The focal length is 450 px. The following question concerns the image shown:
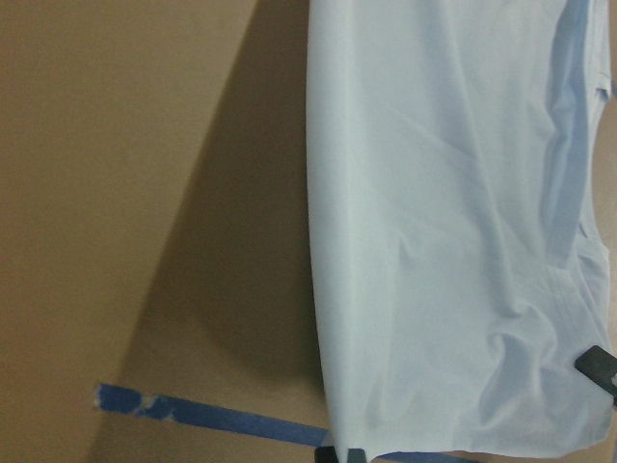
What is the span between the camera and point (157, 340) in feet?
0.64

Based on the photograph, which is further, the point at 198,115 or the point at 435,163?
the point at 435,163

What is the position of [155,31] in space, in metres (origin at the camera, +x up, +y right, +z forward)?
(0.087, -0.066, 0.192)

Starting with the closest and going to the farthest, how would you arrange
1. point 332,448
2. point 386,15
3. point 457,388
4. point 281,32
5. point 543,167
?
point 332,448
point 281,32
point 386,15
point 457,388
point 543,167

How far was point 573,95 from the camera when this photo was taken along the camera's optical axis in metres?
0.40

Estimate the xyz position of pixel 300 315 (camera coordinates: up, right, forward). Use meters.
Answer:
(-0.043, -0.005, 0.237)

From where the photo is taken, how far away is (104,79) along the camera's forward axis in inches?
7.10

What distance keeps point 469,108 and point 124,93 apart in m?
0.23

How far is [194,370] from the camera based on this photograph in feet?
0.67

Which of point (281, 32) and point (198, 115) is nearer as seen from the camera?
point (198, 115)

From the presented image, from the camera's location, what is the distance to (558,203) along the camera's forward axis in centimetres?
37.8

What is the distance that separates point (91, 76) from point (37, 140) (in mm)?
33

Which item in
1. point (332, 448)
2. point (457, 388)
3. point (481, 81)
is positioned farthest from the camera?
point (481, 81)

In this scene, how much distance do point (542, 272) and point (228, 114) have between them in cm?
28.3

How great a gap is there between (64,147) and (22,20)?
1.85 inches

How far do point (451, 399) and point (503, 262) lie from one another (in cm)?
10.5

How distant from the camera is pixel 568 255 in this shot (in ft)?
1.25

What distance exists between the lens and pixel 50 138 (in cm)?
17.0

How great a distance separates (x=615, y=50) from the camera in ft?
1.55

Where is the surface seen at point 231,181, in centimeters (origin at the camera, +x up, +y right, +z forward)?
(2.5, -3.7, 21.5)

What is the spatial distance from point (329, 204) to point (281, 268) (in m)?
0.05

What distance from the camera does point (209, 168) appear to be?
8.19 inches

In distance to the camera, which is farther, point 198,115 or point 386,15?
point 386,15
